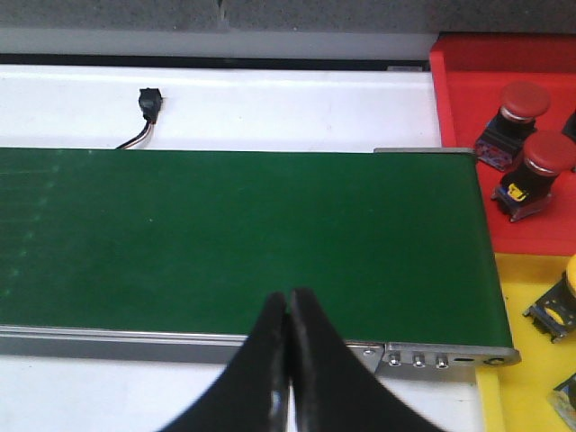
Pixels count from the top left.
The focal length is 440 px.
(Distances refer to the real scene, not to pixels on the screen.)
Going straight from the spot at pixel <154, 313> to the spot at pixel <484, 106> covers 377 millimeters.
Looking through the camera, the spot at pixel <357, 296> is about 286 millimeters away.
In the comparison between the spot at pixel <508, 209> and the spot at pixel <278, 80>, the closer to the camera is the spot at pixel <508, 209>.
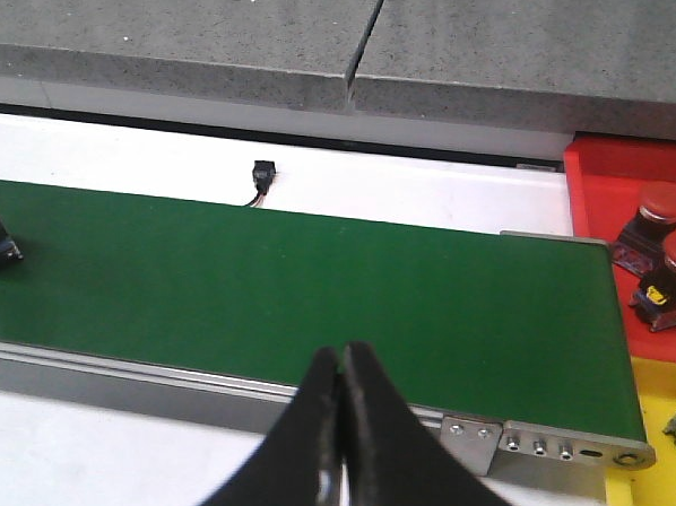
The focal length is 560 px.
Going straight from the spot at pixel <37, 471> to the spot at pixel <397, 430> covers 380 millimeters.
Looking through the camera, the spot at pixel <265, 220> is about 429 millimeters away.
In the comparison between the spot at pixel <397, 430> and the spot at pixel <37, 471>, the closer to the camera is the spot at pixel <397, 430>.
